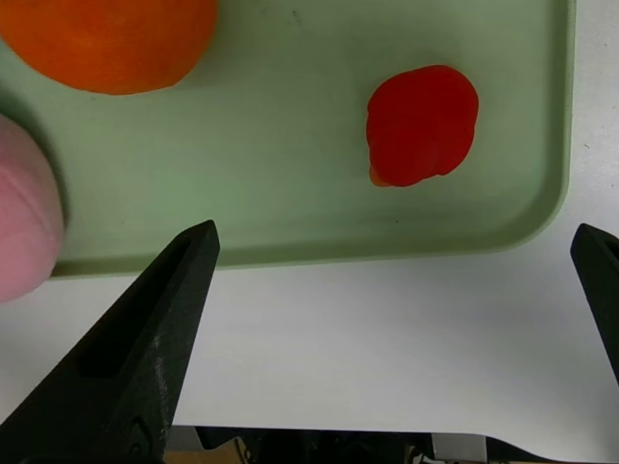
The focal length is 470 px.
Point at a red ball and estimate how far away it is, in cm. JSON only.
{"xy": [421, 125], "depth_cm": 18.2}
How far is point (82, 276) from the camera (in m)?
0.279
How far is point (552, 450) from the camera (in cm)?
29.0
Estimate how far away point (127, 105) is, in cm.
23.5
